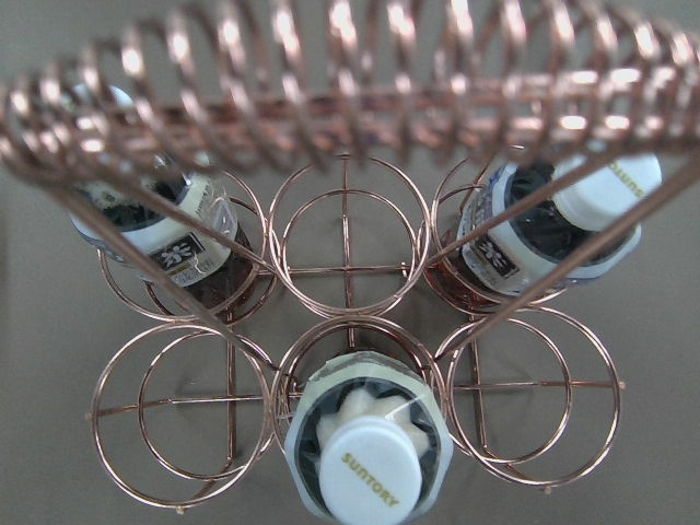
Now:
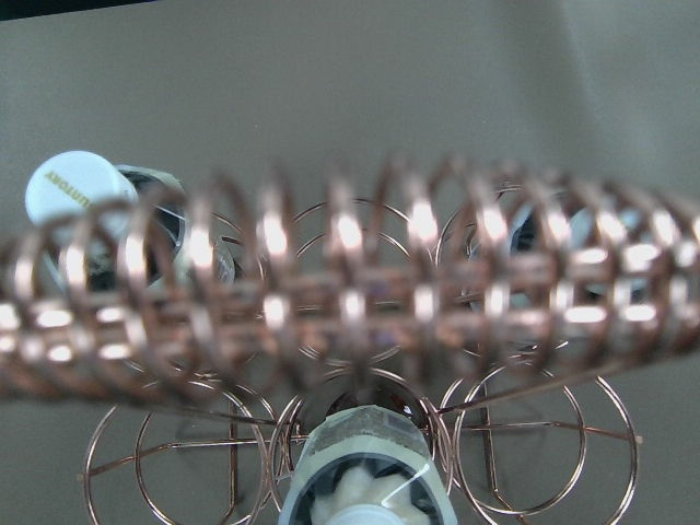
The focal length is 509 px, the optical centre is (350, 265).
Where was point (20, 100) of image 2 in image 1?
[22, 64]
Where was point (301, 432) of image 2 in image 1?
[297, 390]
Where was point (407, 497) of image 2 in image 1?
[407, 416]
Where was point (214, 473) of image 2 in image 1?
[213, 428]
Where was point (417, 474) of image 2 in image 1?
[416, 397]
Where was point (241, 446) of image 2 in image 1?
[239, 403]
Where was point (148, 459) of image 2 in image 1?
[149, 413]
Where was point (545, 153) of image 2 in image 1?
hidden
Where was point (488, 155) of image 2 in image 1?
hidden
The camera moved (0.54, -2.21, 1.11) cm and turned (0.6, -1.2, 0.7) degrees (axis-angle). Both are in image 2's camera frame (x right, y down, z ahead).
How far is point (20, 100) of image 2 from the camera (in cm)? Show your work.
Match in image 1: (22, 64)
Lens distortion: small
With the camera's turn undone = (22, 64) rotated by (-0.6, 1.2, -0.7) degrees = (36, 77)
Disparity in y = 77 - 100 = -23 px
Pixels from centre = 77 - 265 = -188 px
Depth = (focal length * move down - pixels from centre * move ahead) / disparity = (509 * (-2.21) - (-188) * 1.11) / (-23) = (-1124.89 - (-208.68)) / (-23) = -916.21 / (-23) = 39.8 cm
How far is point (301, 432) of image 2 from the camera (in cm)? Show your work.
Match in image 1: (297, 390)
Lens distortion: small
With the camera's turn undone = (297, 390) rotated by (-0.6, 1.2, -0.7) degrees = (309, 396)
Disparity in y = 396 - 432 = -36 px
Pixels from centre = 396 - 265 = 131 px
Depth = (focal length * move down - pixels from centre * move ahead) / disparity = (509 * (-2.21) - 131 * 1.11) / (-36) = (-1124.89 - 145.41) / (-36) = -1270.3 / (-36) = 35.3 cm
